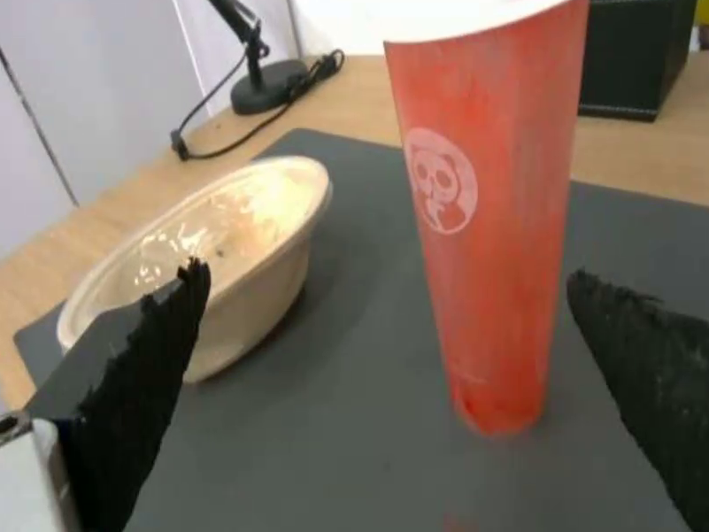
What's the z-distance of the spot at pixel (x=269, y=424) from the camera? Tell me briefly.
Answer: Looking through the camera, the spot at pixel (x=269, y=424) is about 306 millimeters away.
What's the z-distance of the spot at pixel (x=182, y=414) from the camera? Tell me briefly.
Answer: Looking through the camera, the spot at pixel (x=182, y=414) is about 332 millimeters away.
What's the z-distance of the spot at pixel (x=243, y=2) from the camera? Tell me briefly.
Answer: Looking through the camera, the spot at pixel (x=243, y=2) is about 953 millimeters away.
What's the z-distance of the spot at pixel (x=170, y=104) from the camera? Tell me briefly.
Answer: Looking through the camera, the spot at pixel (x=170, y=104) is about 1130 millimeters away.
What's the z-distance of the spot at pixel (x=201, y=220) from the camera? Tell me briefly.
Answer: Looking through the camera, the spot at pixel (x=201, y=220) is about 390 millimeters away.
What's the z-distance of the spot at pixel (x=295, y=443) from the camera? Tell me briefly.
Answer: Looking through the camera, the spot at pixel (x=295, y=443) is about 291 millimeters away.
